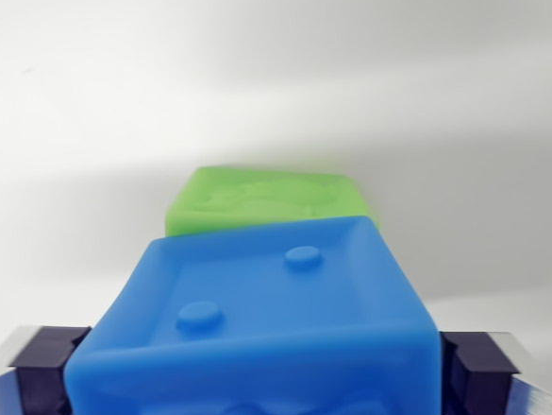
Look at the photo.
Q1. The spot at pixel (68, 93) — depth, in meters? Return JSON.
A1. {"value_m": 0.160}

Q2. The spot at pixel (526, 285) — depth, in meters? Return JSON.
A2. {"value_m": 0.178}

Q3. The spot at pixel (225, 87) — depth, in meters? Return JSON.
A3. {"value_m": 0.159}

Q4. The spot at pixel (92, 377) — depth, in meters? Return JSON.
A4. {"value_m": 0.073}

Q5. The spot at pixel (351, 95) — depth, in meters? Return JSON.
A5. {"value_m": 0.160}

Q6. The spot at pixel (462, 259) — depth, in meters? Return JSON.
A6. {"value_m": 0.176}

